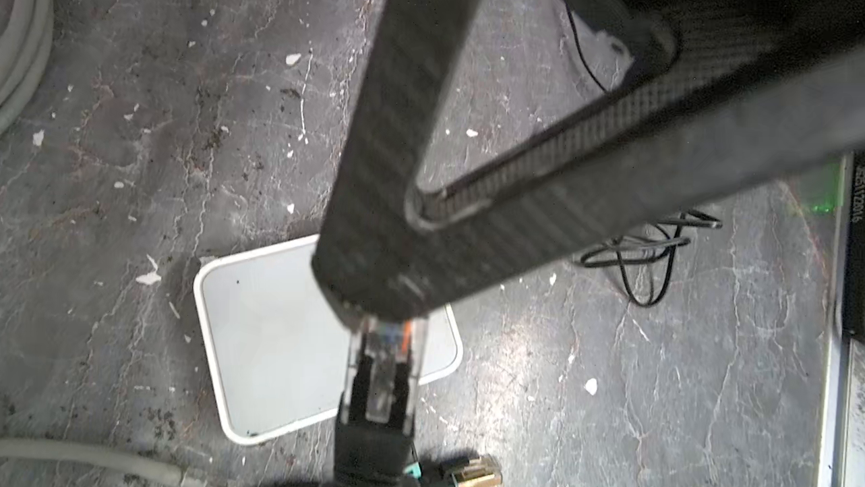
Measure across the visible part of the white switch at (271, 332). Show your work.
Actual size: about 6.9 cm
Edges: (247, 251), (299, 426)
Size in the image = sqrt((299 - 247)^2 + (426 - 251)^2) = 183 px
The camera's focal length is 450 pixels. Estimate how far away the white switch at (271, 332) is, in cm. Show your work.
Depth = focal length * actual size / size in the image = 450 * 6.9 / 183 = 17.0 cm
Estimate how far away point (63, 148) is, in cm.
20.2
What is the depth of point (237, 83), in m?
0.229
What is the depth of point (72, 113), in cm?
20.6
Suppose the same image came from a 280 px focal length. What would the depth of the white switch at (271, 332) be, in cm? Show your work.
Depth = focal length * actual size / size in the image = 280 * 6.9 / 183 = 10.6 cm
